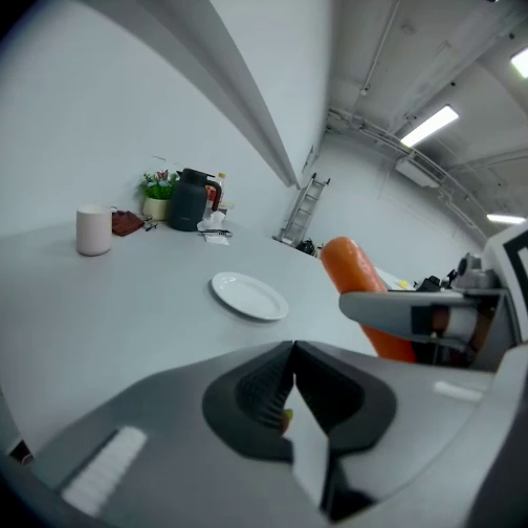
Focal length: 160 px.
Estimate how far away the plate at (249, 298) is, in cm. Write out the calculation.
Real size ≈ 17.2 cm
Opposite edges: (212, 276), (285, 316)
Size in pixels = √((285 − 212)² + (316 − 276)²) = 83 px
Depth = focal length × real size / size in pixels = 160 × 17.2 / 83 = 33.2 cm
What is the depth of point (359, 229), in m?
3.452
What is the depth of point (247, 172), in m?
1.197
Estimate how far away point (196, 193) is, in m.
0.465
